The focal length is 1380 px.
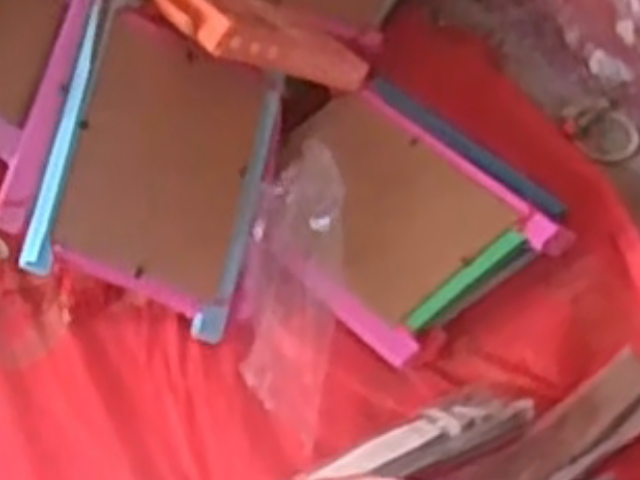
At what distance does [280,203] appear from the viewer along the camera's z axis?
1.012 metres

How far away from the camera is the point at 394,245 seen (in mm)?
998

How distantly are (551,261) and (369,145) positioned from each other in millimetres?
160

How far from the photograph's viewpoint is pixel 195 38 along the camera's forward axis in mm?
992

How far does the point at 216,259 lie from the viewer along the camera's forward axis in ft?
3.233

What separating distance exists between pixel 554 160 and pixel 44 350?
1.416ft

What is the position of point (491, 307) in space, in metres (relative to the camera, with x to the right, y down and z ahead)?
(0.124, 0.050, 1.021)

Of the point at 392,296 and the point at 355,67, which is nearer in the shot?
the point at 392,296

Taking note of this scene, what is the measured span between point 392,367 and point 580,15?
0.361 m

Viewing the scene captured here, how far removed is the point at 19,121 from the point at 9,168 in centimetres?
3.7

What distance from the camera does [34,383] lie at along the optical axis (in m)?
0.961

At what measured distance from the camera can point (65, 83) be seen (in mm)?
972

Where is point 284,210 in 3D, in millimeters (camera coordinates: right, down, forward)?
(-26, -22, 1011)

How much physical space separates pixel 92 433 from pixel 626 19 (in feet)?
1.717

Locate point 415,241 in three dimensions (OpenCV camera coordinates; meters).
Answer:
(0.067, 0.001, 0.999)

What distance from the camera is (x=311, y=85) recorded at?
1070 millimetres

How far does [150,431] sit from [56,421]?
6.6 cm

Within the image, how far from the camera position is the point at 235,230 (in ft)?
3.274

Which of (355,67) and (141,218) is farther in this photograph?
(355,67)

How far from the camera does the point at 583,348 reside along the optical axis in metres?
0.984
